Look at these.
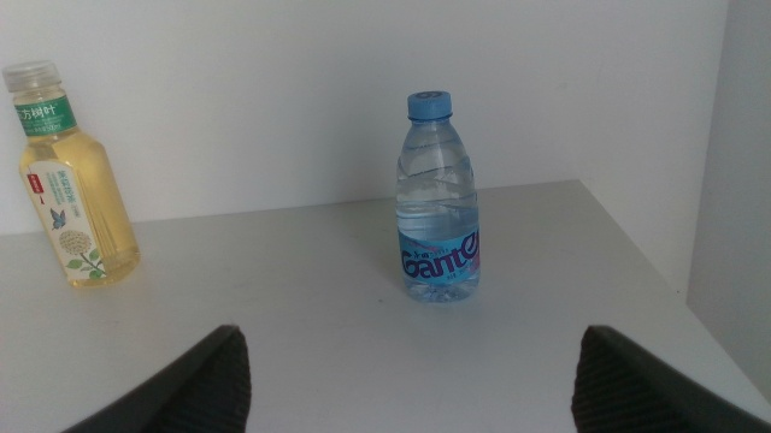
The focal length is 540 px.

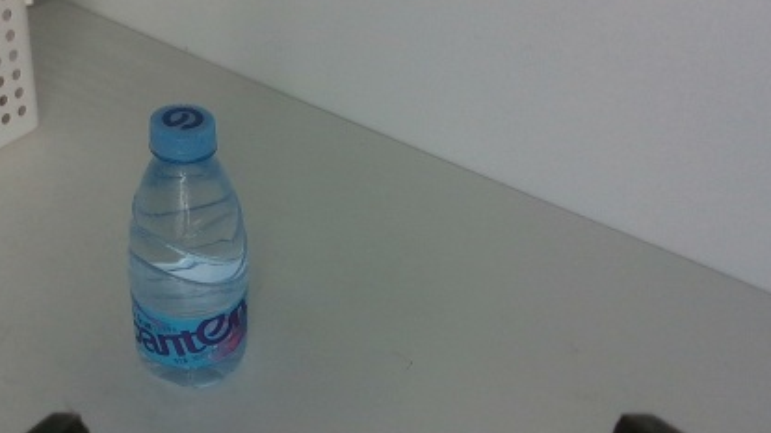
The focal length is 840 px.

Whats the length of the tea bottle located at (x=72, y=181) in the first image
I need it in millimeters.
207 mm.

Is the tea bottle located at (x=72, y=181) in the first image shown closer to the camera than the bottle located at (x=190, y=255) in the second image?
No.

